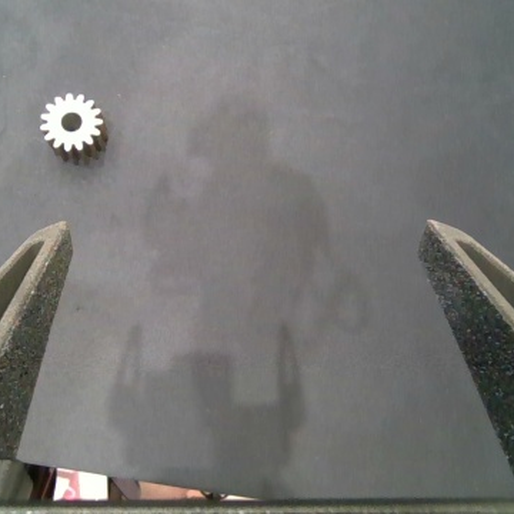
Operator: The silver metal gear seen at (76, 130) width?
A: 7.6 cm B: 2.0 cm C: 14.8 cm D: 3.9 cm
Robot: D
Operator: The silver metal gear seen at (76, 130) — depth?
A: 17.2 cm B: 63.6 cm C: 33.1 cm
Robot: C
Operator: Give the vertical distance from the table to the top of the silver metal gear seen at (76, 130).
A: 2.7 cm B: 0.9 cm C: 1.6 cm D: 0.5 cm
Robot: A
